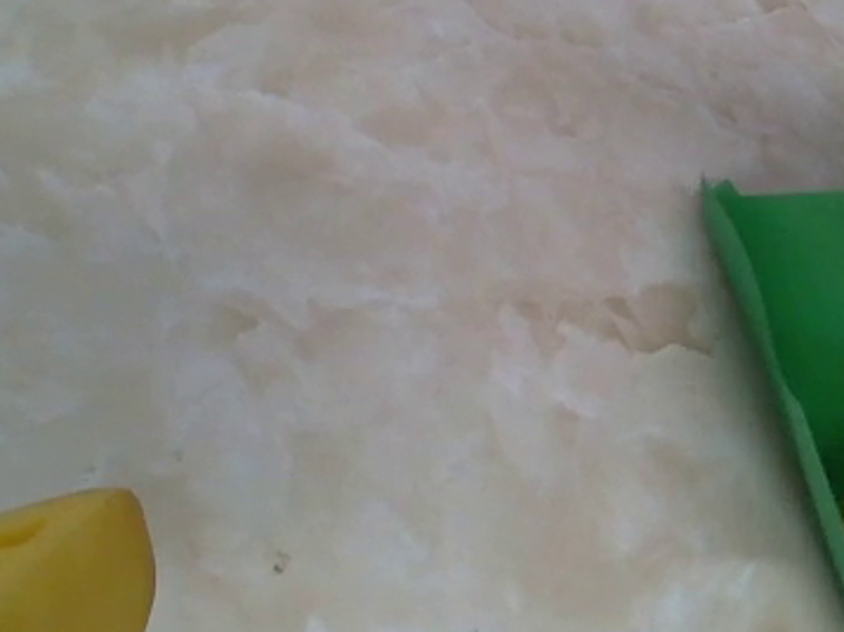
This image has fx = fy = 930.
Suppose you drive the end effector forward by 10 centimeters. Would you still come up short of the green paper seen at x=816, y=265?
yes
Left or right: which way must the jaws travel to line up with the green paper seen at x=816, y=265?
right
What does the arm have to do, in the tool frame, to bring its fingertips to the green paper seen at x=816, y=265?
right by 11.0 centimeters; down by 9.8 centimeters; forward by 22.8 centimeters
